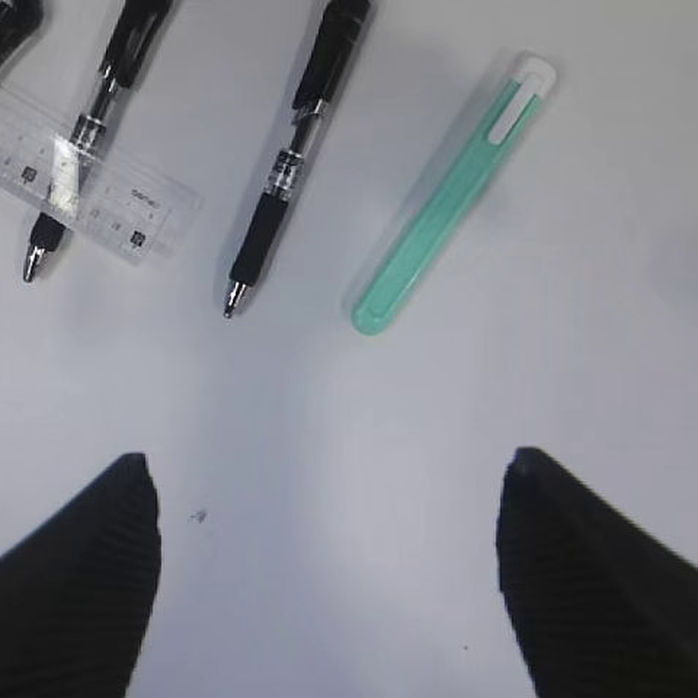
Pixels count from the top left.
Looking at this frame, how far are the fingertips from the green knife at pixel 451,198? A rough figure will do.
The gap between the jaw tips and the green knife at pixel 451,198 is about 19 centimetres.
